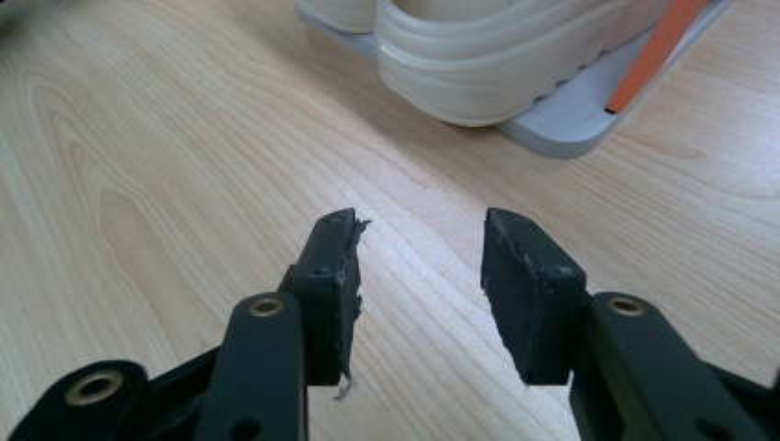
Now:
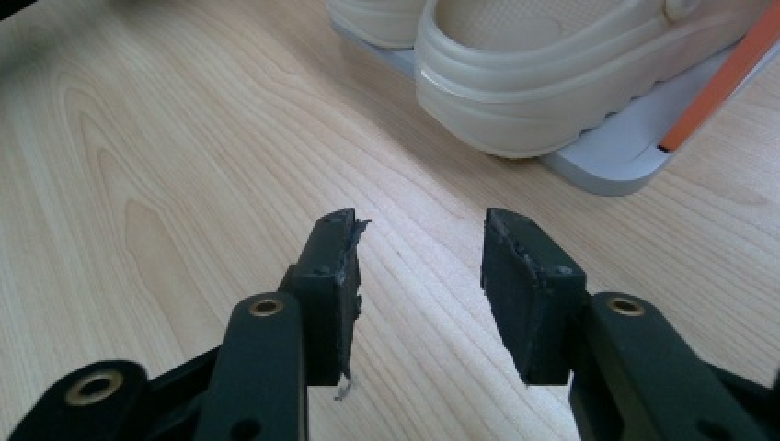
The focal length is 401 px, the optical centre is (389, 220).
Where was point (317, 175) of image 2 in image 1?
[289, 155]
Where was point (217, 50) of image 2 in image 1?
[187, 44]
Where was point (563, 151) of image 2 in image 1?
[519, 118]
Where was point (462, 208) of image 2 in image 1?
[429, 178]
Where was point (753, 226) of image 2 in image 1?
[691, 178]
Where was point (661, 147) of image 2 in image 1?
[607, 110]
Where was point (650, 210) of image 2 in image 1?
[600, 168]
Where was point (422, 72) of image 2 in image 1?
[381, 47]
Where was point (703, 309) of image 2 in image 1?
[649, 253]
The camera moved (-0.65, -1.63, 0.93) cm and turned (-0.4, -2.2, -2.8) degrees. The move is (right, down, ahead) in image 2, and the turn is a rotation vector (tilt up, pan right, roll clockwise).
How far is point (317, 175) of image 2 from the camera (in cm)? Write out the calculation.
In image 1: (289, 155)
Lens distortion: small
With the camera's turn undone = (289, 155) rotated by (0.4, 2.2, 2.8) degrees = (308, 148)
Disparity in y = 148 - 175 = -27 px
Pixels from centre = 148 - 220 = -72 px
Depth = (focal length * move down - pixels from centre * move ahead) / disparity = (401 * (-1.63) - (-72) * 0.93) / (-27) = (-653.63 - (-66.96)) / (-27) = -586.67 / (-27) = 21.7 cm
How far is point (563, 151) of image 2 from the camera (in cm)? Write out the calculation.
In image 1: (519, 118)
Lens distortion: small
With the camera's turn undone = (519, 118) rotated by (0.4, 2.2, 2.8) degrees = (541, 121)
Disparity in y = 121 - 151 = -30 px
Pixels from centre = 121 - 220 = -99 px
Depth = (focal length * move down - pixels from centre * move ahead) / disparity = (401 * (-1.63) - (-99) * 0.93) / (-30) = (-653.63 - (-92.07)) / (-30) = -561.56 / (-30) = 18.7 cm
